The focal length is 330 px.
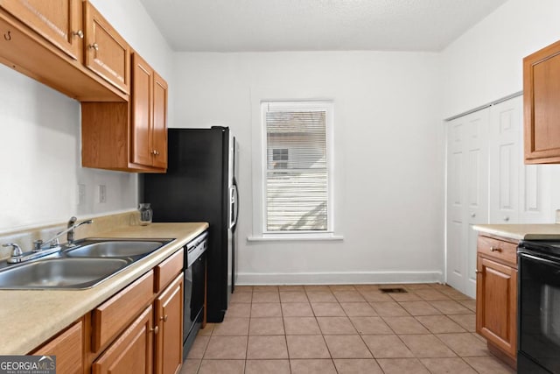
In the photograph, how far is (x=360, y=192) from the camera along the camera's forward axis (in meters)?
4.06

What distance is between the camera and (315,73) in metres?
4.04

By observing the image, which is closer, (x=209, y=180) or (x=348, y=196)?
(x=209, y=180)

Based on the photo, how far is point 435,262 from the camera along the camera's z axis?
4078 millimetres

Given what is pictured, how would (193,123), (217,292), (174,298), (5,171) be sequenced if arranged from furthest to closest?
(193,123)
(217,292)
(174,298)
(5,171)

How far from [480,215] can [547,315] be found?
73.0 inches

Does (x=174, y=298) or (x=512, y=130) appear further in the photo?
(x=512, y=130)

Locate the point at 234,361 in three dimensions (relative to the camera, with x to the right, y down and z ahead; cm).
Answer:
(-32, 121, 228)

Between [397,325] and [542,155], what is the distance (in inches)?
68.0

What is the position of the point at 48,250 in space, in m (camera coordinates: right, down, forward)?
(-1.14, 0.31, 1.61)

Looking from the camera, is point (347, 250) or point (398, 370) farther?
point (347, 250)

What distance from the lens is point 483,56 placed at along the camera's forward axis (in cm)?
331

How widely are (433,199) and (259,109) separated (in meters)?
2.43

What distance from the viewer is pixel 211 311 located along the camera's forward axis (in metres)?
2.91

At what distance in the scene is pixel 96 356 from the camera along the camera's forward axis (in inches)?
41.1

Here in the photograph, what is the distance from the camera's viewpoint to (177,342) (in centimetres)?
193

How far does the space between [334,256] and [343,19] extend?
265 centimetres

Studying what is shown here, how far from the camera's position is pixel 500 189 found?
10.2 ft

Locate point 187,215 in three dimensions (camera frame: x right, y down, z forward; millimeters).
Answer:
(-838, 254, 2975)

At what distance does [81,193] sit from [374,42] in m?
3.39

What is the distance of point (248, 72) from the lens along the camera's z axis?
4016 millimetres

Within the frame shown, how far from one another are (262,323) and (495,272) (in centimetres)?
185

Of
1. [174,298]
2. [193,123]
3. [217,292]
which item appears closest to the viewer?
[174,298]
